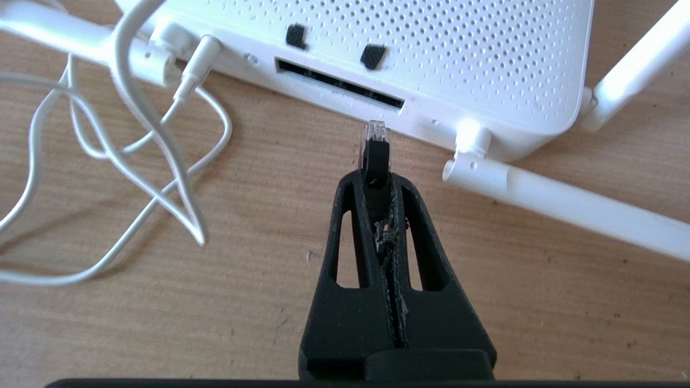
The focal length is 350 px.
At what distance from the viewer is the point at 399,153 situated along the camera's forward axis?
0.523 ft

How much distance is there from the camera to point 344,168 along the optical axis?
0.154 metres

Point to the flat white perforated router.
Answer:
(463, 60)

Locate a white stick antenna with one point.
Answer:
[566, 201]

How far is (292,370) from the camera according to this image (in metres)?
0.128

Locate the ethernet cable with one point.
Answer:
(375, 148)

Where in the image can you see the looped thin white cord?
(135, 178)
